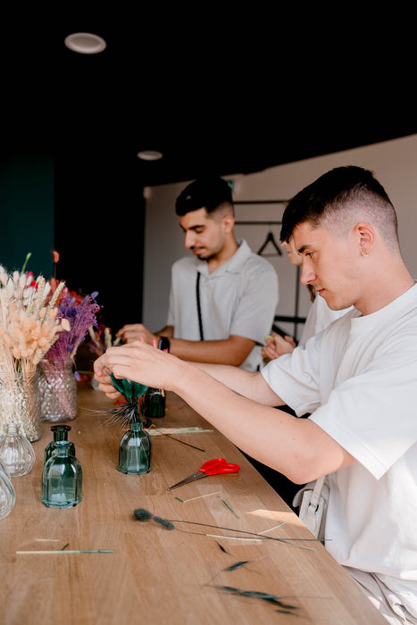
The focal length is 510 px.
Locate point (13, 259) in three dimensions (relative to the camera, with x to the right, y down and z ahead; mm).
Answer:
(-1638, -447, 4289)

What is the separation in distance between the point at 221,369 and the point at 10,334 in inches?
28.7

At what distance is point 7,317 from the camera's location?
4.61 ft

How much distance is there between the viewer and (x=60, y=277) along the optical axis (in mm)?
6641

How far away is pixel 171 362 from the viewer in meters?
1.25

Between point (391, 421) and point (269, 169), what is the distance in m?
5.46

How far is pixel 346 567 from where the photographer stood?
129cm

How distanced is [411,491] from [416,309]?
0.43 meters

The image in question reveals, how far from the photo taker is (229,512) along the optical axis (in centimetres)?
117

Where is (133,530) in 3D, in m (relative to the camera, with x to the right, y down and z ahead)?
(-0.16, 0.45, 1.06)

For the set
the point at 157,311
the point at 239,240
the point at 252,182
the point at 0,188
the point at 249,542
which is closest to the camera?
the point at 249,542

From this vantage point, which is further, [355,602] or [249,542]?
[249,542]

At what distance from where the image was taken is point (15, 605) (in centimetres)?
81

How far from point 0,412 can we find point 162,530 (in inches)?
25.5

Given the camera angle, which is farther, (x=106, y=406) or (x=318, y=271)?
(x=106, y=406)

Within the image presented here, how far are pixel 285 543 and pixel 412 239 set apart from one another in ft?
12.2

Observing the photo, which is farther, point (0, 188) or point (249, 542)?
point (0, 188)

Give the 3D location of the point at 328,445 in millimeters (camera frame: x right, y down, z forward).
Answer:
(253, 283, 1079)

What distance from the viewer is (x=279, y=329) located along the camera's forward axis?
611 centimetres

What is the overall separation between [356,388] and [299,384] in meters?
0.59

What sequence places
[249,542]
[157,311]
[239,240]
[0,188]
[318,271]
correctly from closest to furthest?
1. [249,542]
2. [318,271]
3. [239,240]
4. [0,188]
5. [157,311]

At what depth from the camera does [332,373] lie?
1.57 metres

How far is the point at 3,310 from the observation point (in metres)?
1.38
